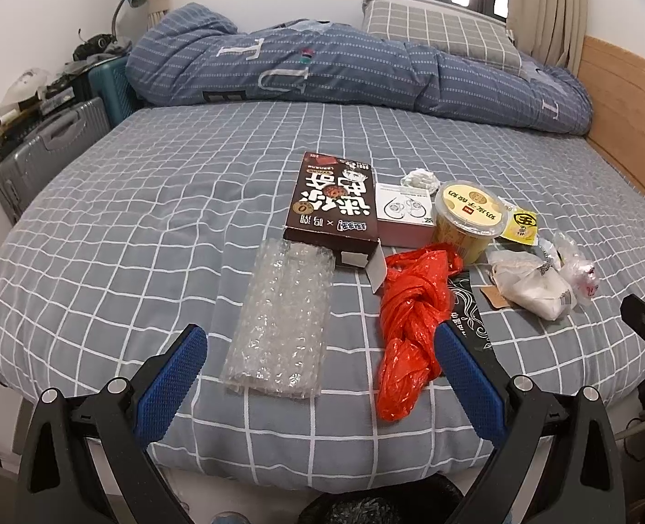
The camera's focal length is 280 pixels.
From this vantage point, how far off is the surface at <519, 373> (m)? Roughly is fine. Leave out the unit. 0.19
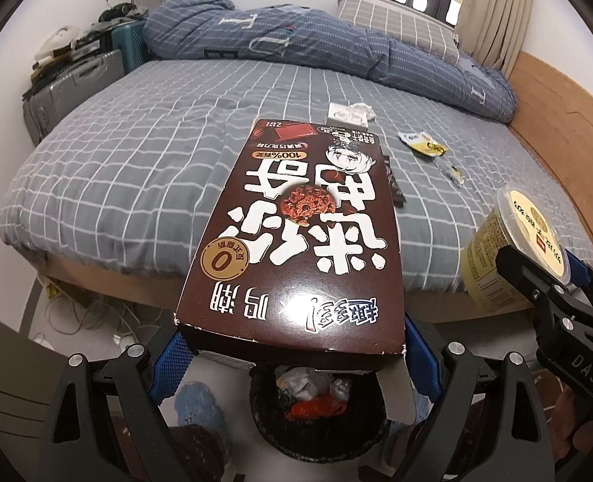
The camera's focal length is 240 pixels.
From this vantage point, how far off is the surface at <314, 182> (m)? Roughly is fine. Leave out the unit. 0.12
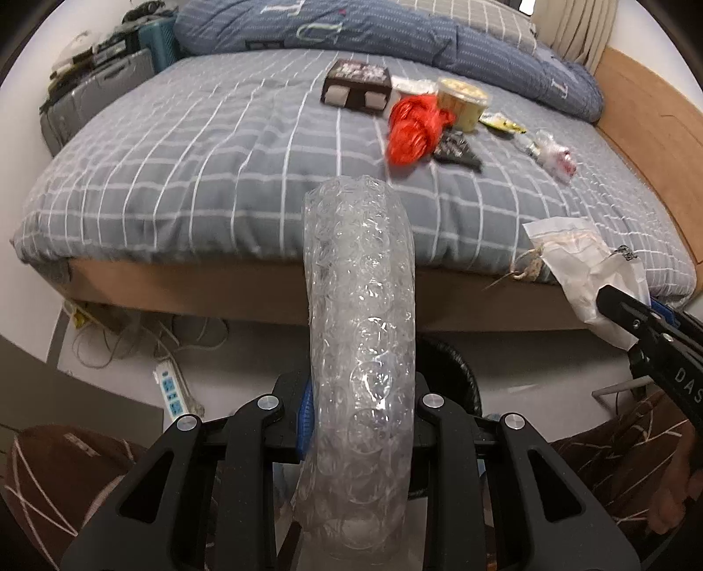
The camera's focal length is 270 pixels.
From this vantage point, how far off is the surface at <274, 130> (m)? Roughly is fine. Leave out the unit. 0.25
